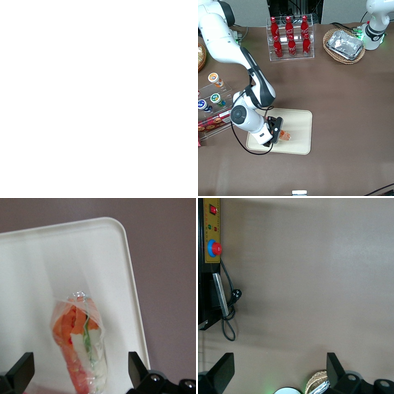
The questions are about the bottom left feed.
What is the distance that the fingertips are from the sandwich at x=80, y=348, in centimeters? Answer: ~4.0 cm.
